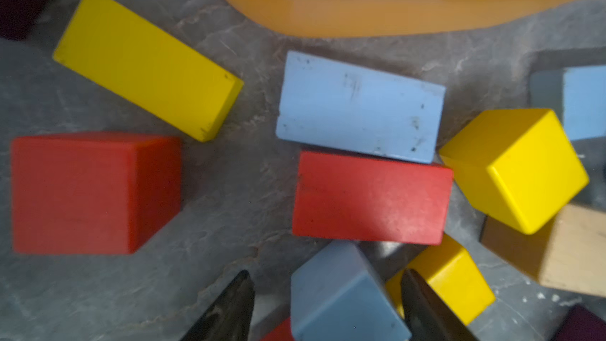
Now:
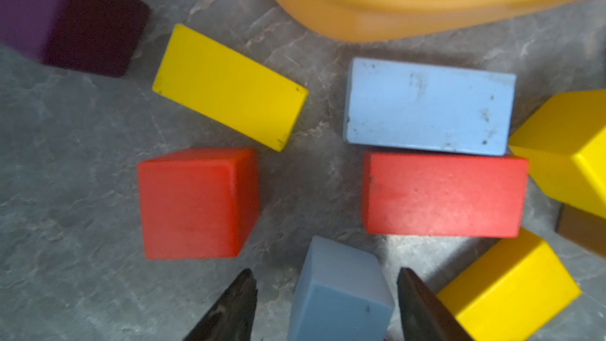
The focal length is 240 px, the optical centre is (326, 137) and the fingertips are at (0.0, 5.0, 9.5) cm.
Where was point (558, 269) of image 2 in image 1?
[475, 276]
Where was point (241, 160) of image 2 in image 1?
[149, 146]
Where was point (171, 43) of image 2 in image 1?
[80, 9]
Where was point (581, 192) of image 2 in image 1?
[496, 203]
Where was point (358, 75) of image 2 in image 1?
[291, 68]
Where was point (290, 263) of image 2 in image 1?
[211, 265]
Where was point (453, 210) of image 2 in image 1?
[380, 215]
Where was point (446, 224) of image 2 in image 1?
[373, 229]
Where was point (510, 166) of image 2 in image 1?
[436, 174]
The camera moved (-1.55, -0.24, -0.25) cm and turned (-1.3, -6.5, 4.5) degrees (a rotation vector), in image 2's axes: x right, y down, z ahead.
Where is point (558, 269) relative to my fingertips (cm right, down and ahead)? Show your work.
Match in image 1: (475, 276)
Lens distortion: small
Corrected for the turn = (475, 276) rotated by (1.3, 6.5, -4.5) degrees = (525, 266)
Parallax in x = 525 - 558 = -33 px
Pixels from centre = 525 - 326 = 199 px
Depth = (focal length * move right - pixels from centre * move ahead) / parallax = (240 * (-1.55) - 199 * (-0.25)) / (-33) = (-372 - (-49.75)) / (-33) = -322.25 / (-33) = 9.8 cm
Right of the camera: about 9.5 cm
Down from the camera: about 5.0 cm
From the fingertips = (right, down, depth) - fingertips = (9.5, 5.0, 9.8) - (0.0, 5.0, 9.5) = (9.5, 0.0, 0.3) cm
Between the fingers? no
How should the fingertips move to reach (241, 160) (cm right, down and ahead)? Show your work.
Match in image 1: (149, 146)
Lens distortion: small
Corrected for the turn = (149, 146) rotated by (1.3, 6.5, -4.5) degrees = (189, 152)
Parallax in x = 189 - 241 = -52 px
Pixels from centre = 189 - 326 = -137 px
Depth = (focal length * move right - pixels from centre * move ahead) / parallax = (240 * (-1.55) - (-137) * (-0.25)) / (-52) = (-372 - 34.25) / (-52) = -406.25 / (-52) = 7.8 cm
Right of the camera = (x - centre x) * depth / focal length = (241 - 326) * 7.8 / 240 = -2.8 cm
Down from the camera = (y - centre y) * depth / focal length = (160 - 137) * 7.8 / 240 = 0.7 cm
From the fingertips = (right, down, depth) - fingertips = (-2.8, 0.7, 7.8) - (0.0, 5.0, 9.5) = (-2.8, -4.3, -1.7) cm
Between the fingers? no
